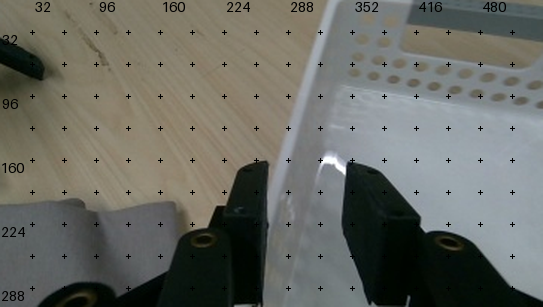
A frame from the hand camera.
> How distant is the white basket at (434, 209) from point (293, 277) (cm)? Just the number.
10.0
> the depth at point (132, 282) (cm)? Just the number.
18.4
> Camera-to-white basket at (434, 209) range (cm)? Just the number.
20.5
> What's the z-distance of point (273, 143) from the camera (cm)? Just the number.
23.8
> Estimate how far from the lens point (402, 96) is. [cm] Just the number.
24.2
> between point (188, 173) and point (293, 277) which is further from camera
point (188, 173)
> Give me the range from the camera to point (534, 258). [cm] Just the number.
18.8
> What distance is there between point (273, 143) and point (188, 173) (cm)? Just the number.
6.5
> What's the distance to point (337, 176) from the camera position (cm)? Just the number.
22.0
